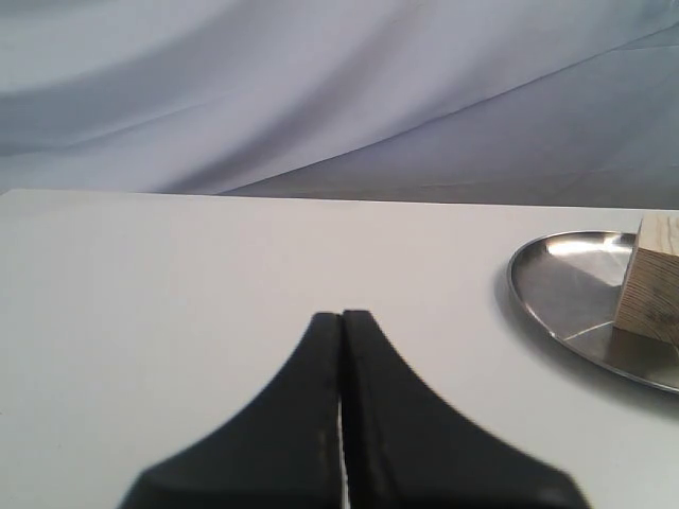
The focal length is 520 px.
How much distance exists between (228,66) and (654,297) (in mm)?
826

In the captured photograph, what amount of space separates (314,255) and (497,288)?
0.191 m

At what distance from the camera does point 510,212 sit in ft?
2.165

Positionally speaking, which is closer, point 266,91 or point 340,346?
point 340,346

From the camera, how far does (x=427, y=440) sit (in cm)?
6.5

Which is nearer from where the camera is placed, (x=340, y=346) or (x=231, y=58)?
(x=340, y=346)

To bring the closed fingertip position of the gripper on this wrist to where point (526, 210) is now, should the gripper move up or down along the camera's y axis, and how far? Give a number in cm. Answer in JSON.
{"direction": "up", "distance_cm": 5.8}

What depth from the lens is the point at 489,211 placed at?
66.3 centimetres

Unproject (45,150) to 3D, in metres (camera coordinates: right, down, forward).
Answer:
(-0.627, -0.174, 1.131)

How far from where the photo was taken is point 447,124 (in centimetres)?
100.4

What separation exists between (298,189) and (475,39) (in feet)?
1.483

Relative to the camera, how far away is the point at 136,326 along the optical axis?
46.0 centimetres

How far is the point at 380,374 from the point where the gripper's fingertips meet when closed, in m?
0.035

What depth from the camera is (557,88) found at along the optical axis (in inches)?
38.14

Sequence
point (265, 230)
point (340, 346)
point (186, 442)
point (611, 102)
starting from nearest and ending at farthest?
point (340, 346), point (186, 442), point (265, 230), point (611, 102)

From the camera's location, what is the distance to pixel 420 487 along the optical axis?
0.052m

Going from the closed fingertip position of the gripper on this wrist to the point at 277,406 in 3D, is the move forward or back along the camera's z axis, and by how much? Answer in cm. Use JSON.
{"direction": "back", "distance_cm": 4.4}

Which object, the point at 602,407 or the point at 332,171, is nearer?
the point at 602,407

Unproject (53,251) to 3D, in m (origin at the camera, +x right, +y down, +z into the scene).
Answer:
(-0.311, 0.023, 0.577)

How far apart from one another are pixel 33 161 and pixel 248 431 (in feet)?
4.174

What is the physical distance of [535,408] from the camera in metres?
0.373

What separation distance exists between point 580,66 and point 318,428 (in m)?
1.039

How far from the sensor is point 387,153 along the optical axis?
104.3cm

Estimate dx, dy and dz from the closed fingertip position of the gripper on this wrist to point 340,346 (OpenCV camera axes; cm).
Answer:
(-0.1, -1.0, -2.3)

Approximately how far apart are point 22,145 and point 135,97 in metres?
0.292

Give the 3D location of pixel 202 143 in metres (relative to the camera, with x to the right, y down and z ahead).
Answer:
(-0.282, -0.182, 1.088)

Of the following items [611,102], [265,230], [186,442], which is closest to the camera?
[186,442]
